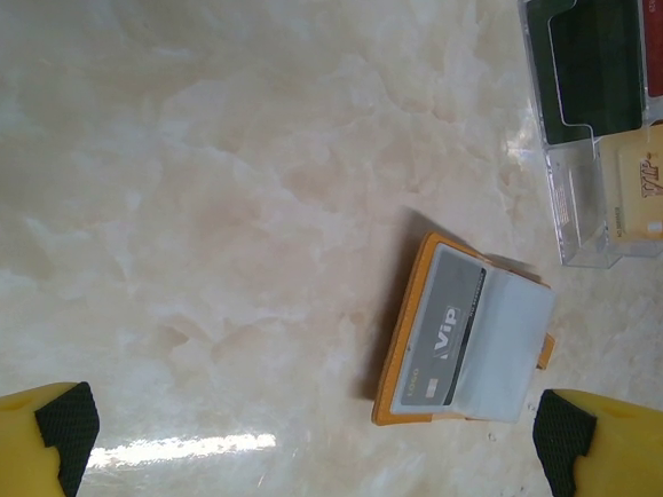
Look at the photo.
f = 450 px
Question: Distance of the grey card at 443,338 from the lens (inches)?
Answer: approx. 10.2 in

Question: Distance of the dark card at 583,63 from the lens (inches)?
Answer: approx. 11.2 in

Question: Distance of the yellow card at 652,183 from the lens (inches)?
Answer: approx. 12.5 in

Question: Distance of the point at 551,132 from the lens (inches)?
Answer: approx. 12.3 in

Question: Distance of the point at 195,441 from the lens (inches)?
Answer: approx. 7.4 in

